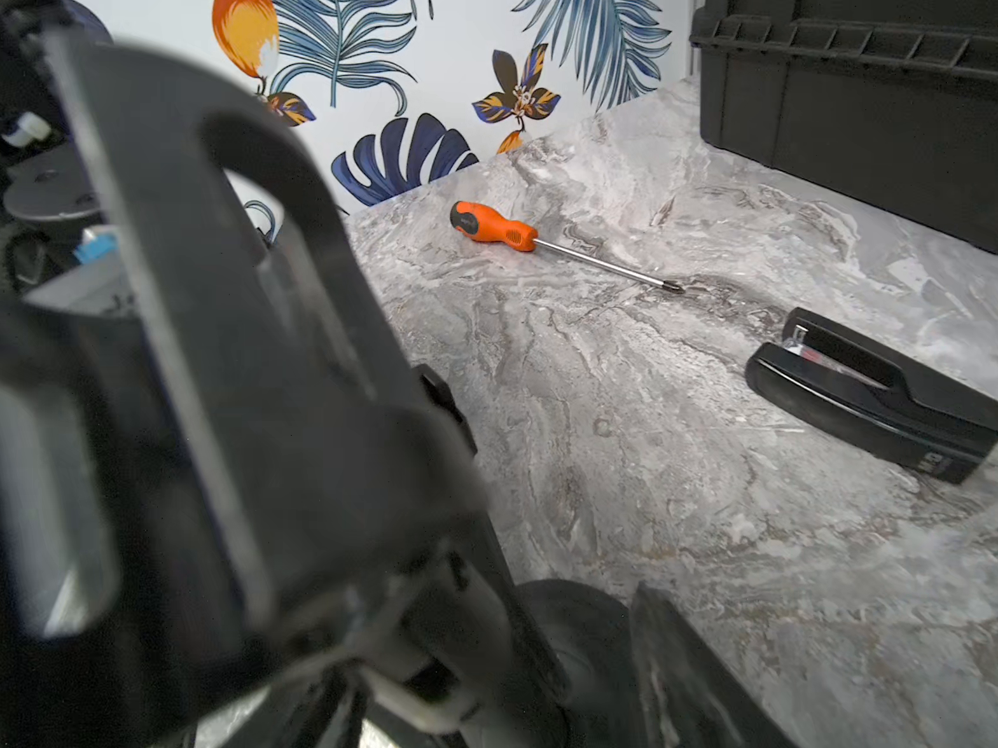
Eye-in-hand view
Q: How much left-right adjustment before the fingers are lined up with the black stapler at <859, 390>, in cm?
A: right 17.6 cm
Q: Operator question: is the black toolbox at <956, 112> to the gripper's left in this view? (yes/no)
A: no
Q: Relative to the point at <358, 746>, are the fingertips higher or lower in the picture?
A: higher
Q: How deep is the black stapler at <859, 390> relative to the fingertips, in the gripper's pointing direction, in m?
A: 0.128 m
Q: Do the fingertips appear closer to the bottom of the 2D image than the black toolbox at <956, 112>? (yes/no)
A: yes
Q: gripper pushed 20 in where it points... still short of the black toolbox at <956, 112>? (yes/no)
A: no
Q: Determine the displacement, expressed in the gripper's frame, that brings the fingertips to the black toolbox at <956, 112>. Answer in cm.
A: right 27.9 cm, up 10.5 cm and forward 24.7 cm
